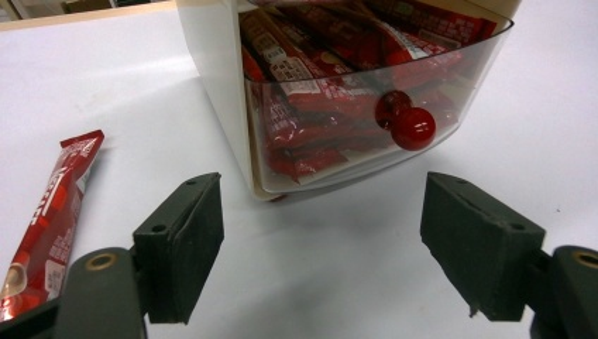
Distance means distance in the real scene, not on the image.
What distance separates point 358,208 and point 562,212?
11.0 centimetres

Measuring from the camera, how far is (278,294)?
13.2cm

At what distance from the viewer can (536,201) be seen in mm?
168

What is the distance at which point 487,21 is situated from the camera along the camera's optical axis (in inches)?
5.38

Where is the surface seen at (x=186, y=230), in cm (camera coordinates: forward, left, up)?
(7.2, 2.6, -1.5)

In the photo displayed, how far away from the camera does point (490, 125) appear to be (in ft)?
0.70

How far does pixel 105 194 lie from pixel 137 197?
0.062 ft

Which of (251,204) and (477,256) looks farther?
(251,204)

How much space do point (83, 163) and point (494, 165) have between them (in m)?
0.24

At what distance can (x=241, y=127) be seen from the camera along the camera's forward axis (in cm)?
11.5

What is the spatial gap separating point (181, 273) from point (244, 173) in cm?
7.5

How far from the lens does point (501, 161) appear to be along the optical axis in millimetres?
188

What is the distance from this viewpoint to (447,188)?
0.279ft

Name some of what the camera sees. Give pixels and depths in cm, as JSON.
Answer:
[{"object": "red ball handle", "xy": [412, 129], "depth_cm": 11.8}]

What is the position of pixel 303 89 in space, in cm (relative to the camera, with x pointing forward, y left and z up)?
(10.8, -0.2, 2.8)

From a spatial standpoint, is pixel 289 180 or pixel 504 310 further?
pixel 289 180

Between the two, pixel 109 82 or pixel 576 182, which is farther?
pixel 109 82

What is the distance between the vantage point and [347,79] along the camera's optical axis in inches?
4.40
